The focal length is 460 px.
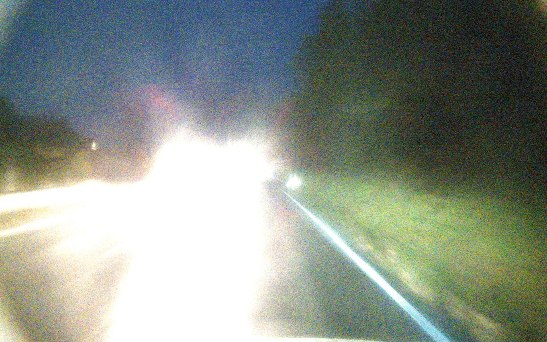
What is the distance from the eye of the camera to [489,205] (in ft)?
30.6

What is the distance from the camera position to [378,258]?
8.22 m

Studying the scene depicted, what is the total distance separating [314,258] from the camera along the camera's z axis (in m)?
8.09

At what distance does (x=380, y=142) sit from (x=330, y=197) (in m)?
3.64

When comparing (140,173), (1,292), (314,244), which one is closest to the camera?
(1,292)

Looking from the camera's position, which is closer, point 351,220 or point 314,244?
point 314,244

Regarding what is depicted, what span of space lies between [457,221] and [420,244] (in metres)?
1.24

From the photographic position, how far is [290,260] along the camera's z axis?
25.3 feet

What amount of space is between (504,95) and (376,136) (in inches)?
476

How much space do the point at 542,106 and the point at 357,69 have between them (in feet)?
59.1

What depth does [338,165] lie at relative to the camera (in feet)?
100

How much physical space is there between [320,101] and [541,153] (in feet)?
66.2

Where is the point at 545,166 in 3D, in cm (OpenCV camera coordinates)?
(528, -3, 909)

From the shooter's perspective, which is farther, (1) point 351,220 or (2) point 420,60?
(2) point 420,60

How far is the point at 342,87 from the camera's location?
29201mm

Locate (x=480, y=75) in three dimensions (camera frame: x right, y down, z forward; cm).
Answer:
(551, -240, 1253)

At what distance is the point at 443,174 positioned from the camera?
1298 cm

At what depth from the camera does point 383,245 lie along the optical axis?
953cm

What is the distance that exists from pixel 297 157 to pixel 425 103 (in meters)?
51.8

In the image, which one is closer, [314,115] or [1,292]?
[1,292]

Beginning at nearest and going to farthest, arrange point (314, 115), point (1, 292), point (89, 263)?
point (1, 292), point (89, 263), point (314, 115)

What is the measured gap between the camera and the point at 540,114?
11.7 meters

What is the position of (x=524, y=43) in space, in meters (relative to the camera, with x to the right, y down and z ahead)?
(6.34, -3.07, 11.84)
